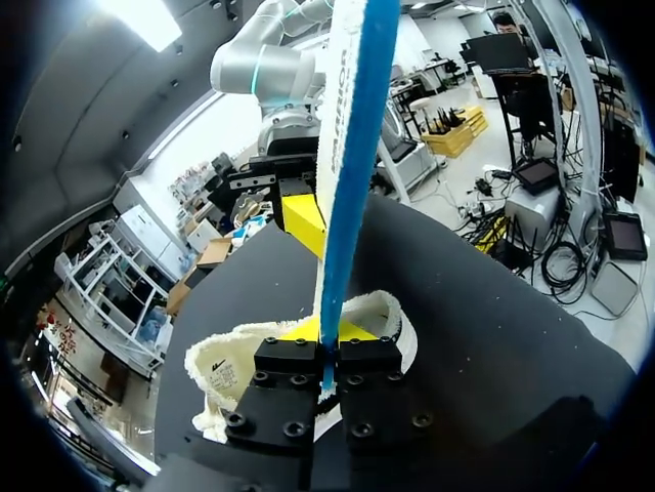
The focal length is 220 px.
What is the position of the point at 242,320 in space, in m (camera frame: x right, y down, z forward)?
(-0.154, 0.141, 0.341)

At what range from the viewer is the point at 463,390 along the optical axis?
112 millimetres

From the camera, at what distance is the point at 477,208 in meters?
1.112

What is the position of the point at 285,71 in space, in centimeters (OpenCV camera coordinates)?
(-6.3, -23.9, 23.3)

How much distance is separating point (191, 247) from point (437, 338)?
4.760m

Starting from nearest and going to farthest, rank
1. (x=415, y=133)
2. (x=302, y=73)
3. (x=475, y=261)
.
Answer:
1. (x=475, y=261)
2. (x=302, y=73)
3. (x=415, y=133)

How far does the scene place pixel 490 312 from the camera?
14.3 centimetres

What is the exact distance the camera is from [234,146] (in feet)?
12.881

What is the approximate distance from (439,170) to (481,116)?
113.7cm

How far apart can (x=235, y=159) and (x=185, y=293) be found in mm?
3533

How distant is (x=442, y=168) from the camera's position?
1.703m

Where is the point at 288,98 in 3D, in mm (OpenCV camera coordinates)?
(-62, -212, 271)

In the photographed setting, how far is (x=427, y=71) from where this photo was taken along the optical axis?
3.948m

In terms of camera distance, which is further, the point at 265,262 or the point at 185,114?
the point at 185,114

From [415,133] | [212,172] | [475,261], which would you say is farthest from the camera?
[212,172]

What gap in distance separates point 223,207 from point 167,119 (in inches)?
96.84

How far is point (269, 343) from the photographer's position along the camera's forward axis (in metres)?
0.082

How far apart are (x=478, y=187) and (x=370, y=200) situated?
1.345 metres

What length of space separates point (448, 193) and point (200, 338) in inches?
66.55

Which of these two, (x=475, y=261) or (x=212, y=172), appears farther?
(x=212, y=172)

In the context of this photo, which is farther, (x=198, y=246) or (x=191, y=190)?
(x=191, y=190)

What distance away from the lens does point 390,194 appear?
1.724 m

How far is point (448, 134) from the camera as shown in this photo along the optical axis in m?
1.608
